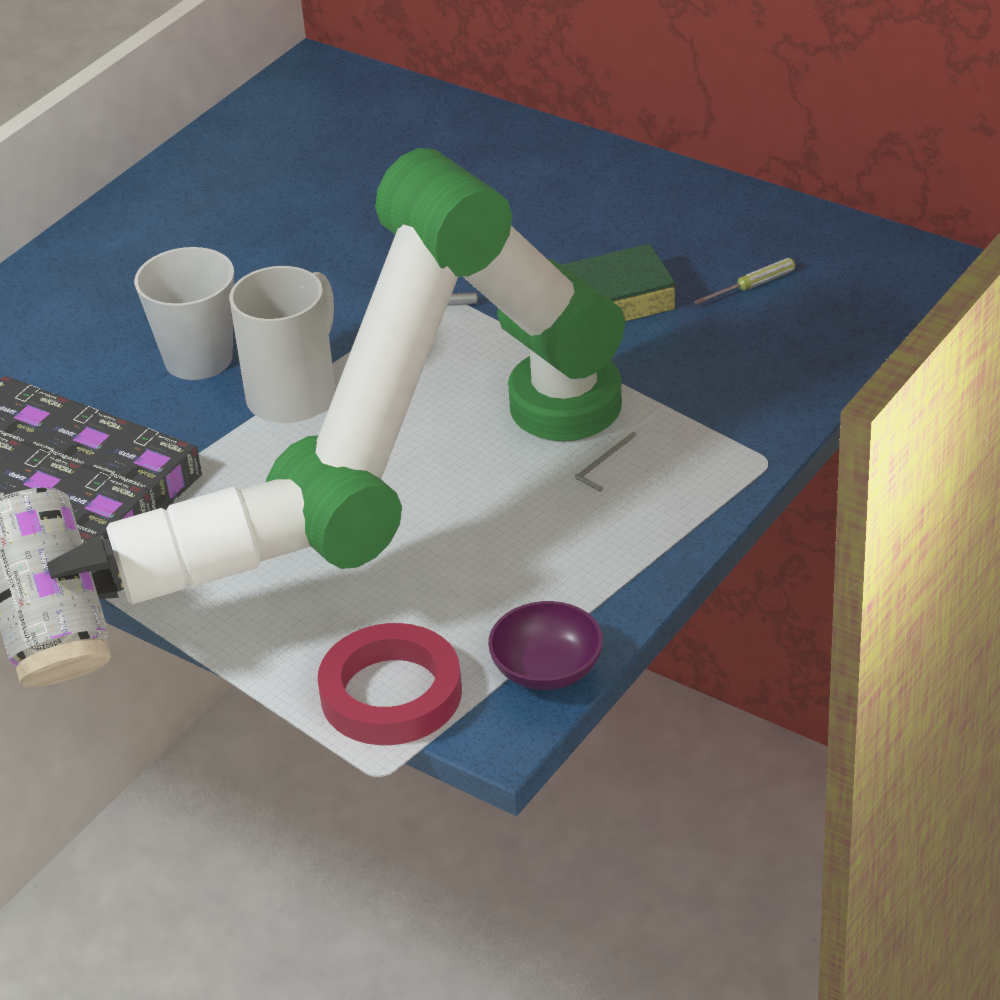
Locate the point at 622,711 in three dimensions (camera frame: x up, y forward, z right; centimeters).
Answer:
(-25.8, 301.5, 14.9)

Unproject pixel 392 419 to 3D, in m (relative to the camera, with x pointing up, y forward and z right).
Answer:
(0.064, 1.974, -0.086)

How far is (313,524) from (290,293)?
0.364 metres

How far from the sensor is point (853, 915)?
1.724m

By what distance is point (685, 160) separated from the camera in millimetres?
2528

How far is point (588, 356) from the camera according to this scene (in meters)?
2.147

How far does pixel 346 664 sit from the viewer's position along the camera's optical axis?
6.459 feet

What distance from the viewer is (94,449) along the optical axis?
2.171m

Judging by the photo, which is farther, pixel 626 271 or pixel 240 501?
pixel 626 271

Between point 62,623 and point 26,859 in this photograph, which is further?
point 26,859

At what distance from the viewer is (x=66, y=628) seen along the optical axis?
1903mm

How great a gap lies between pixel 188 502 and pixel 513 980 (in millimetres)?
960

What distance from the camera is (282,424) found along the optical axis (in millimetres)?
2237

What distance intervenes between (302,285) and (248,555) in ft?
1.209

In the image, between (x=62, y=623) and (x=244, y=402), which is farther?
(x=244, y=402)

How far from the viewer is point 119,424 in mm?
2196

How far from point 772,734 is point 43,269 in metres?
1.068
